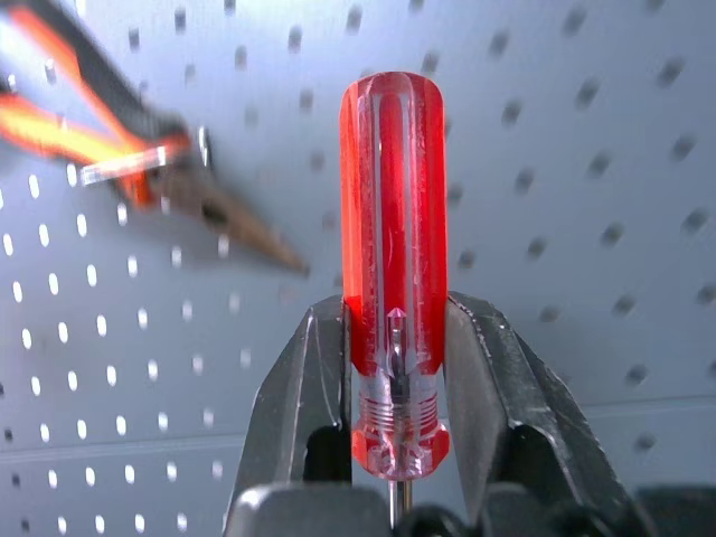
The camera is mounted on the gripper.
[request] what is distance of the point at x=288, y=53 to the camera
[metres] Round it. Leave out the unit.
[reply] 0.16
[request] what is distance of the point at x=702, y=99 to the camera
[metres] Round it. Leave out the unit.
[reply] 0.14
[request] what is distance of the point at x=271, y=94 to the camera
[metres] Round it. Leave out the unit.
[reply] 0.16
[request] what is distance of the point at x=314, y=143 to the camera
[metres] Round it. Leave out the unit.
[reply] 0.16
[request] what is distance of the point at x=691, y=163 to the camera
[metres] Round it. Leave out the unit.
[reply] 0.14
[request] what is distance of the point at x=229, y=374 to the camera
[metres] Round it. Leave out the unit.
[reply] 0.17
